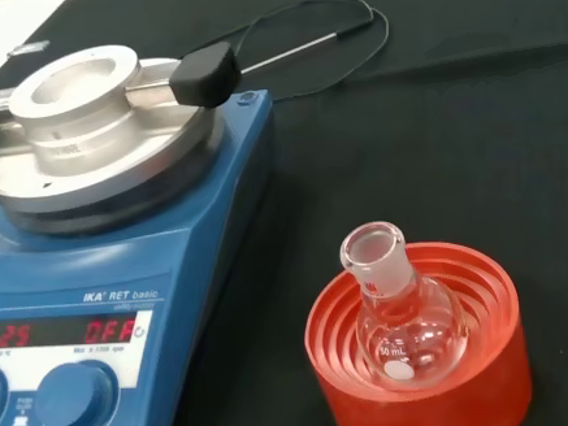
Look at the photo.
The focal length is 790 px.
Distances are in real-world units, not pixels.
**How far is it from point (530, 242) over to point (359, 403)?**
0.157 metres

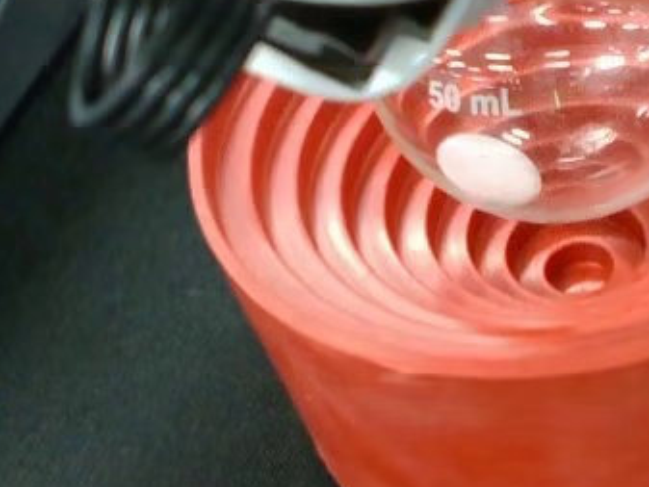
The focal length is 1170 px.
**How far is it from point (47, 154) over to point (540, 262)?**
0.118 metres

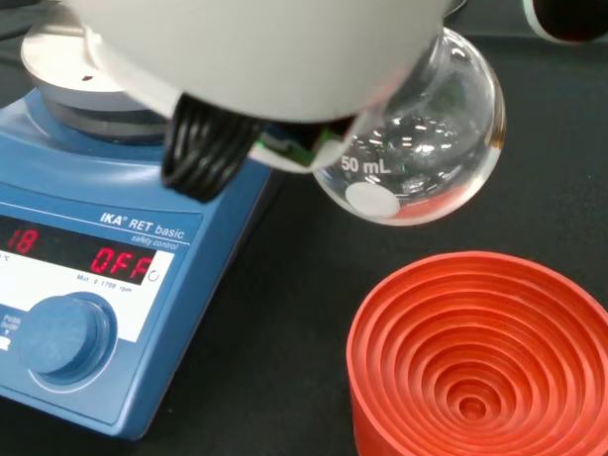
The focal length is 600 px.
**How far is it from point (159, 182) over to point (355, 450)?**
0.141 metres

